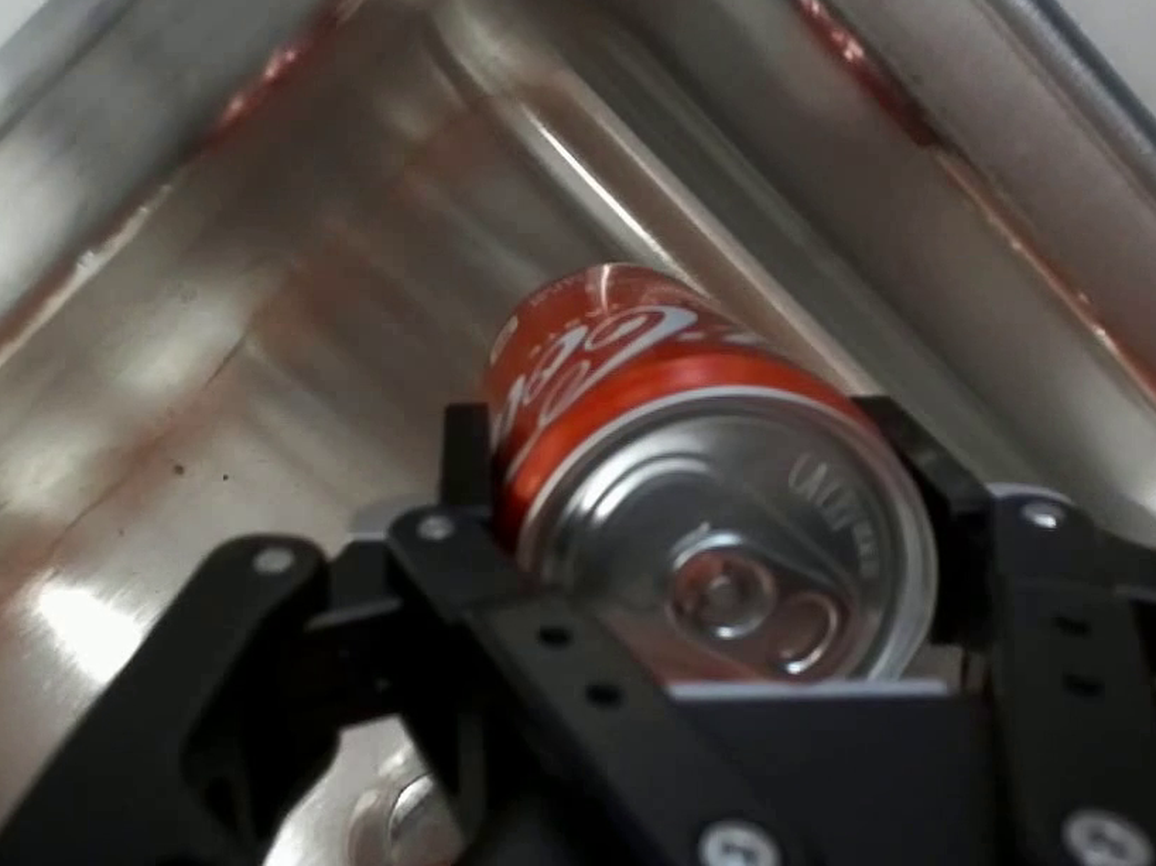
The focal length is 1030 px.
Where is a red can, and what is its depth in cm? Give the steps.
Position in the image: (725, 513)
Endpoints: (626, 614), (796, 362)
Size in the image = sqrt((796 - 626)^2 + (614 - 362)^2) = 304 px
True size: about 4.2 cm
Distance from the camera = focal length * true size / size in the image = 1030 * 4.2 / 304 = 14.2 cm
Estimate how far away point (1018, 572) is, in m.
0.11
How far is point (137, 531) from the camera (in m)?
0.29
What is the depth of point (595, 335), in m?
0.17
